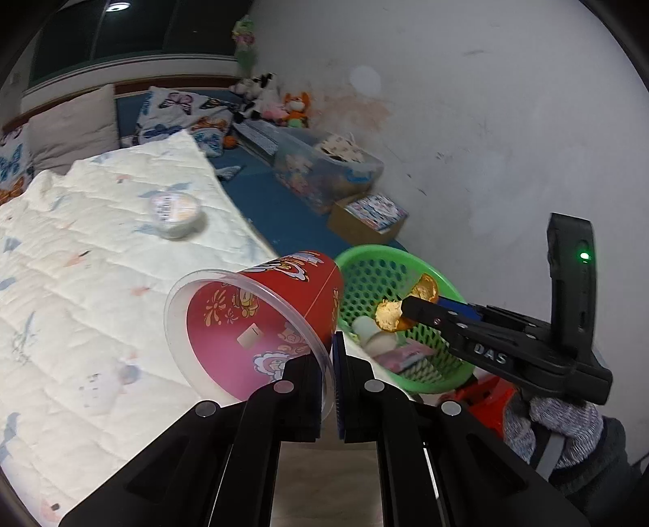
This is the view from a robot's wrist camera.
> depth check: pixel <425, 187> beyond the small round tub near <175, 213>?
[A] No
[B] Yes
B
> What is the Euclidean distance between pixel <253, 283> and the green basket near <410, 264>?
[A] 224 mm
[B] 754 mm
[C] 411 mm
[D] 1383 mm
C
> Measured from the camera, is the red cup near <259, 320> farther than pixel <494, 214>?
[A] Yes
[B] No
B
